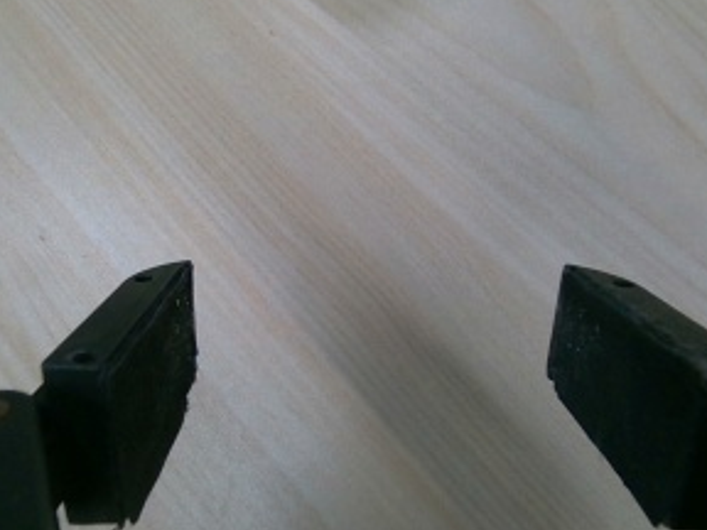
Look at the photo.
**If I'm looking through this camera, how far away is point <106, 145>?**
15.8cm or so.

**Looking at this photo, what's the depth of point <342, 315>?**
Approximately 15.0cm.

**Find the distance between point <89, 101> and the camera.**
Close to 16.0cm.

